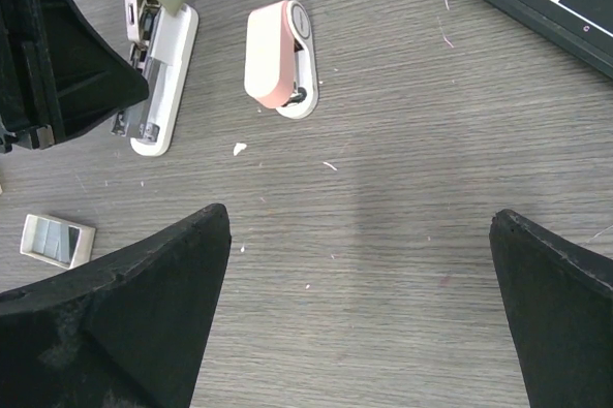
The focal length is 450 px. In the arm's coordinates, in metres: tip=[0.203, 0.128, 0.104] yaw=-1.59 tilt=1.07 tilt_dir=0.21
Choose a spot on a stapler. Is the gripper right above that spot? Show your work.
Stapler: at (280, 51)
Where the gripper would land: (428, 224)
Gap right in the picture ≈ -0.068 m
Gap up in the picture ≈ 0.090 m
Picture right, in the arm's axes = (cos(yaw), sin(yaw)) = (cos(-1.59), sin(-1.59)) = (-0.019, -1.000)
Picture up, in the arm's axes = (-sin(yaw), cos(yaw)) = (1.000, -0.019)
Move = gap right × picture right + gap up × picture up = -0.068 × (-0.019, -1.000) + 0.090 × (1.000, -0.019) = (0.091, 0.066) m
New position = tip + move = (0.203, 0.128) + (0.091, 0.066) = (0.294, 0.194) m
Length of the move = √(0.091² + 0.066²) = 0.112 m
Lined up (within 0.02 m)? 0.112 ≥ 0.02, so no
